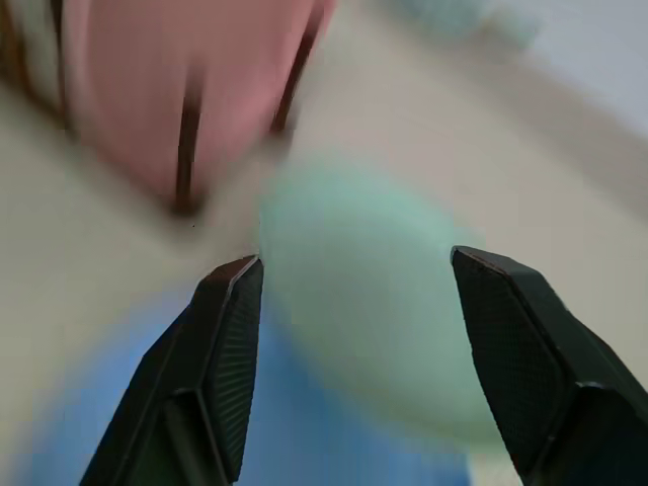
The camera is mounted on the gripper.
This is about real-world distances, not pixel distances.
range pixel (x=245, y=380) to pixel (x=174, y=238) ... 17.0 cm
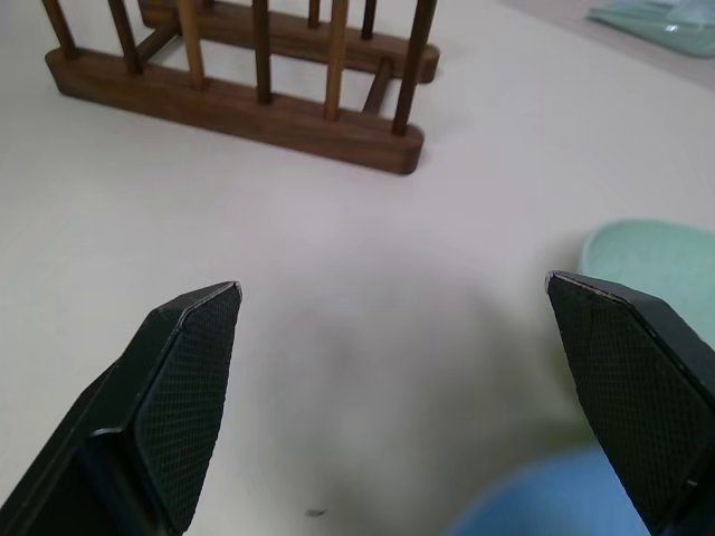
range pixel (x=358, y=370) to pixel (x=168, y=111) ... 18.5 cm
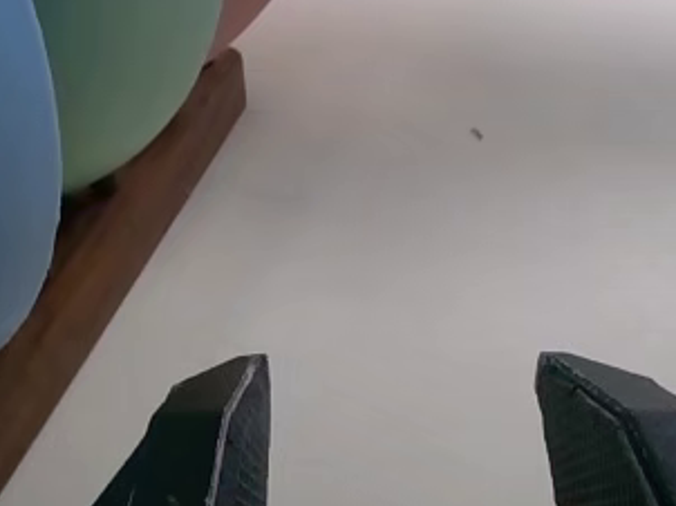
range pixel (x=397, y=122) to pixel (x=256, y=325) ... 11.3 cm
